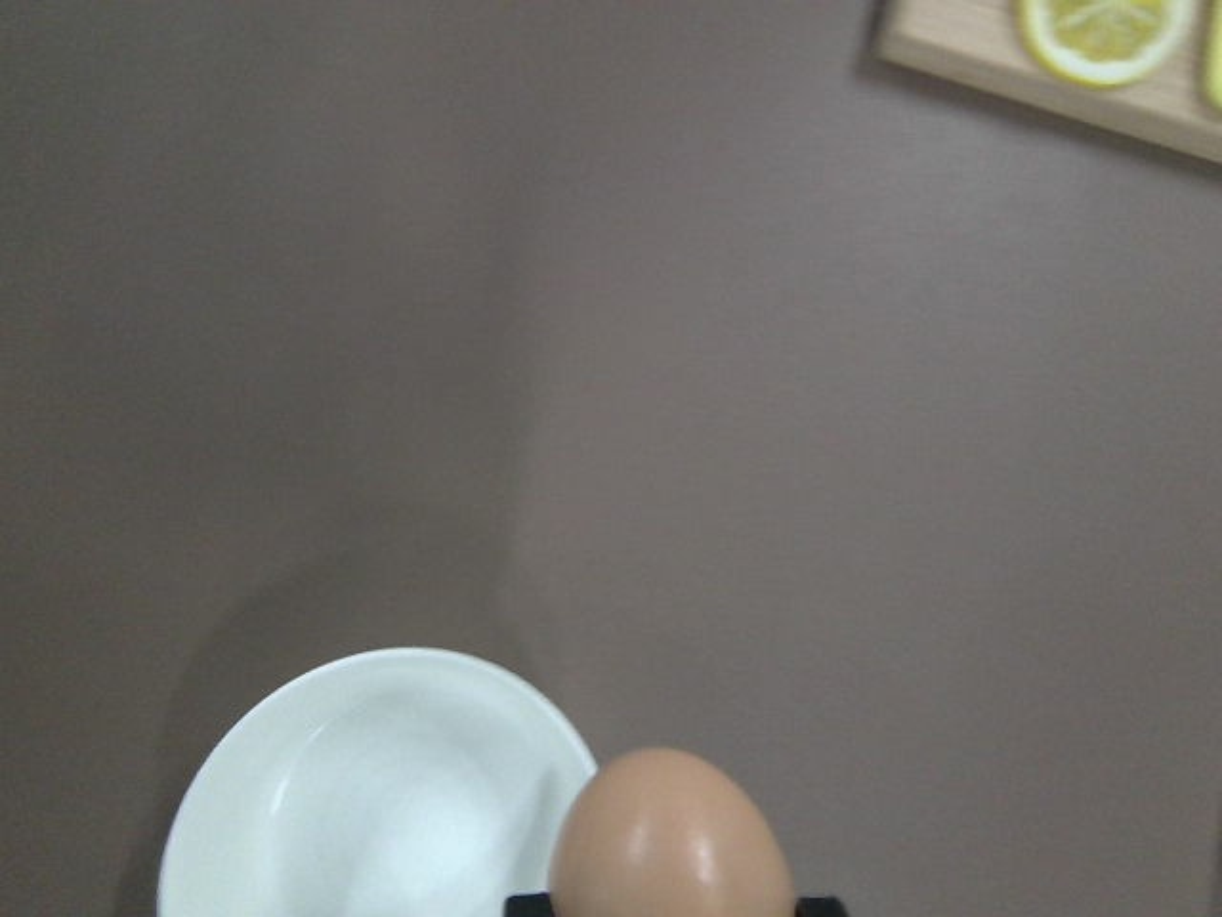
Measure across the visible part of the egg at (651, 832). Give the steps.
Physical size ≈ 3.7 cm
Edge pixels: (560, 832), (772, 832)
Apparent size = 772 - 560 = 212 px
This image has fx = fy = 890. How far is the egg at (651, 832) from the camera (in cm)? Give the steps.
Distance = focal length × physical size / apparent size = 890 × 3.7 / 212 = 15.5 cm
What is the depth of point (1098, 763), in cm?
30.3
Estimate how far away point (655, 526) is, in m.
0.293
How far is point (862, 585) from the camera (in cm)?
29.8
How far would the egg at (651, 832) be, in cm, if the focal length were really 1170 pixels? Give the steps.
Distance = focal length × physical size / apparent size = 1170 × 3.7 / 212 = 20.4 cm
